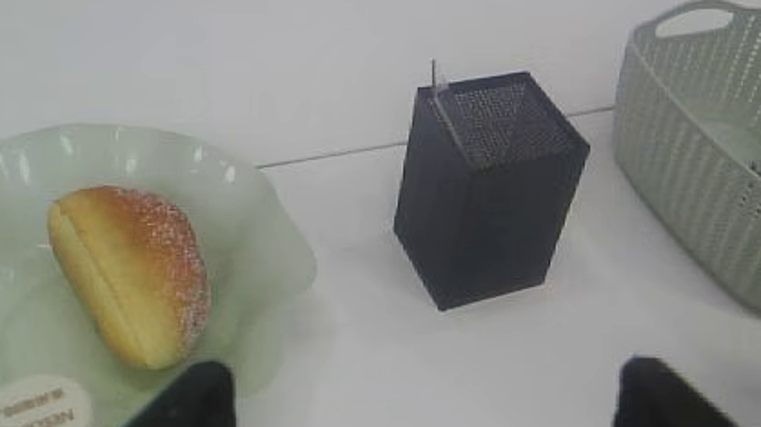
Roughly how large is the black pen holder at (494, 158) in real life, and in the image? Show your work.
True size ~ 13.1 cm
Edges: (470, 300), (510, 74)
Apparent size = sqrt((510 - 470)**2 + (300 - 74)**2) = 230 px
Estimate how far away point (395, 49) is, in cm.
70.4
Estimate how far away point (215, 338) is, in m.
0.47
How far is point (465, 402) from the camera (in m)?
0.47
